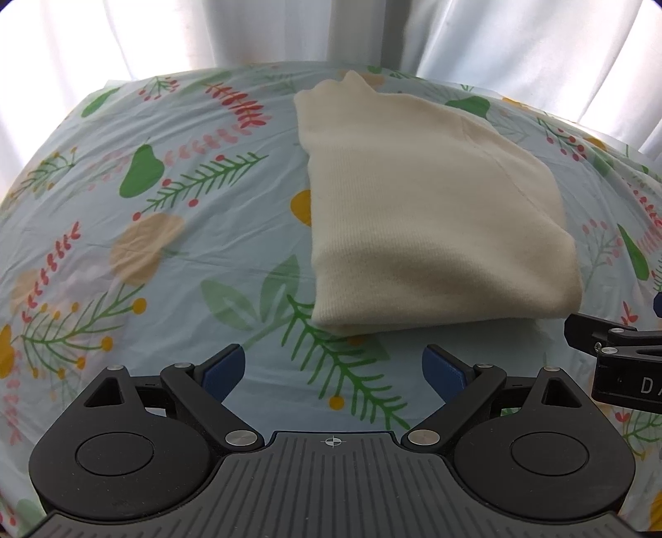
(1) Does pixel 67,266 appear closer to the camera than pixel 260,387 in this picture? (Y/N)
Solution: N.
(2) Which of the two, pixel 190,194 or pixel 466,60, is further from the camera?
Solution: Pixel 466,60.
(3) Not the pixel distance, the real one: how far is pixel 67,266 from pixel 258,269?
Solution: Around 211 millimeters.
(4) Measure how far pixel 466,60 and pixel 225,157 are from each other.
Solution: Around 394 millimeters.
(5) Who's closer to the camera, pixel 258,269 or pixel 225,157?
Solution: Pixel 258,269.
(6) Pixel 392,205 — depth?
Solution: Around 197 millimeters.
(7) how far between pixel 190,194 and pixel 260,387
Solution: Around 187 millimeters.
